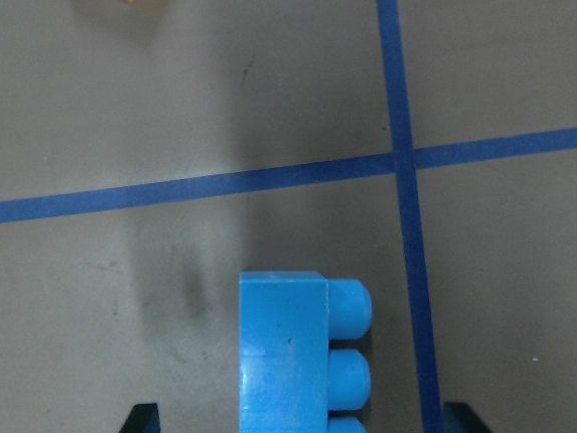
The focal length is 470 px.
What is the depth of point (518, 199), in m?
0.227
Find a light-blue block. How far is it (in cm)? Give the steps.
Location: (295, 380)
Opposite edges: (240, 377), (369, 377)
Size in pixels = 369 - 240 = 129 px
Physical size ≈ 5.6 cm
Distance from the camera = focal length · physical size / size in pixels = 470 · 5.6 / 129 = 20.4 cm
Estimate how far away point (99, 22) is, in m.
0.214
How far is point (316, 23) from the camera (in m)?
0.218
